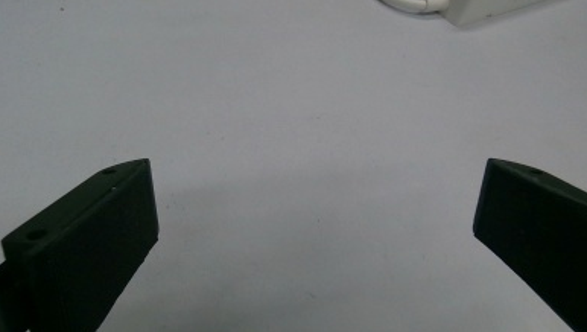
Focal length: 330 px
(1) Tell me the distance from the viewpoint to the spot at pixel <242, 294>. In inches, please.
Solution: 4.9 in.
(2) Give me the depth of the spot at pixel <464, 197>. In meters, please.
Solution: Its depth is about 0.167 m.
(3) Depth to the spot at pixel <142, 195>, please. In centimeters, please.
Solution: The depth is 8.2 cm.
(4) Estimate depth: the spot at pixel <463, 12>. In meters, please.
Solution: I'd estimate 0.247 m.
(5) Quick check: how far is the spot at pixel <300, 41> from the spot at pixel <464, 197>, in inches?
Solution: About 5.3 in.
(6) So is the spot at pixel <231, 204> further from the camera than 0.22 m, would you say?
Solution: No.
